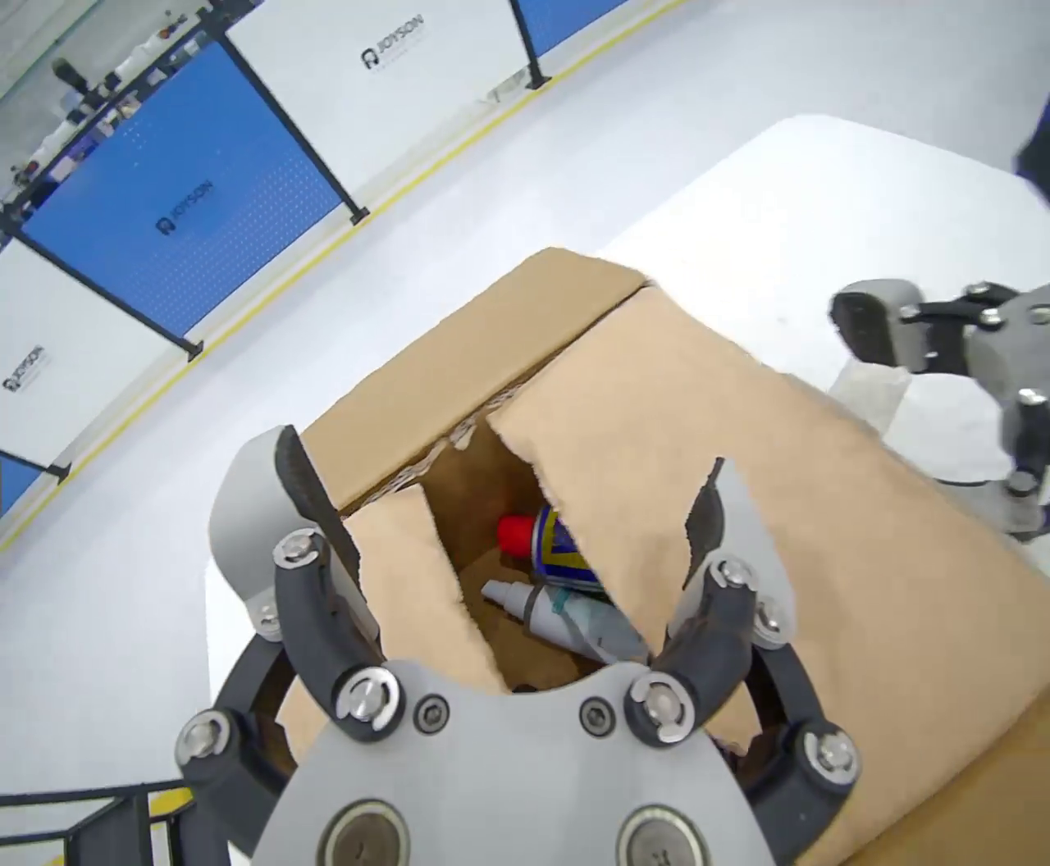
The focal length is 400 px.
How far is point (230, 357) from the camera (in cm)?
227.5
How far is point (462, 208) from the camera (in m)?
2.023
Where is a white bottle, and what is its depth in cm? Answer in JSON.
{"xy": [581, 623], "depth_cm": 26.6}
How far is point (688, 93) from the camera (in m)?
1.734
